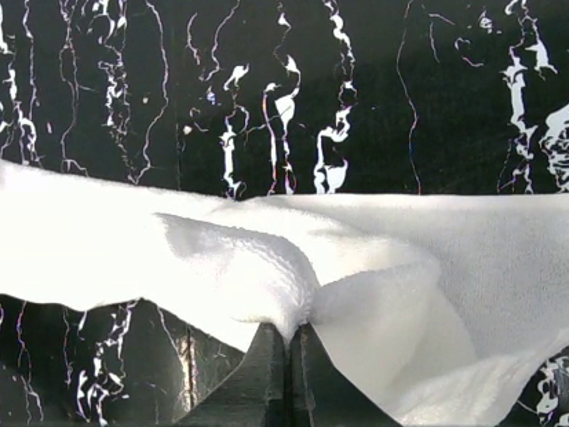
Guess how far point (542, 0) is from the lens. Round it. Roughly 31 cm.
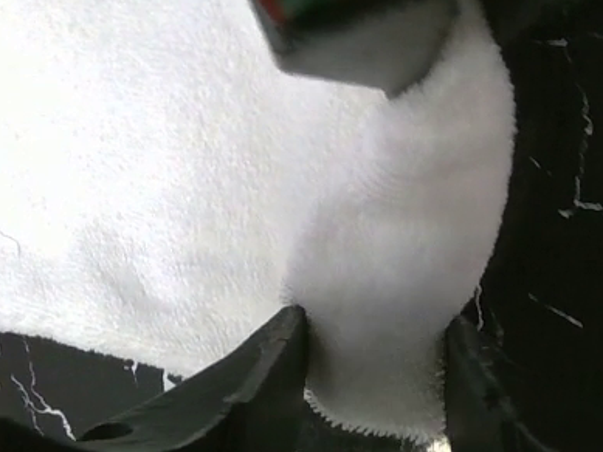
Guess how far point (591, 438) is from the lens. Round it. Roughly 7 cm.
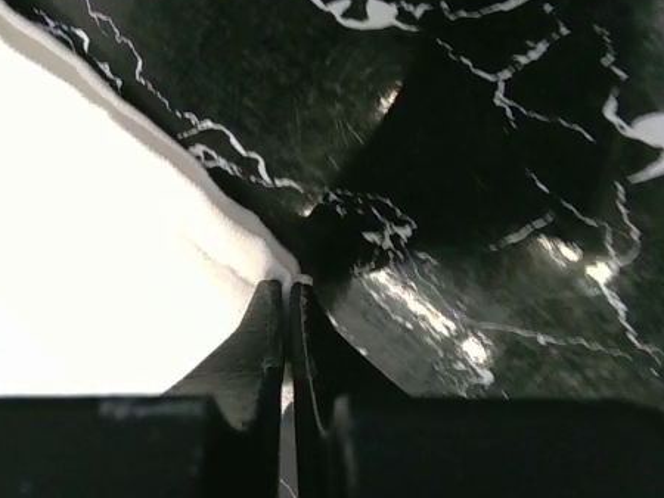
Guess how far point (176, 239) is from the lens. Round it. Roughly 16 cm.
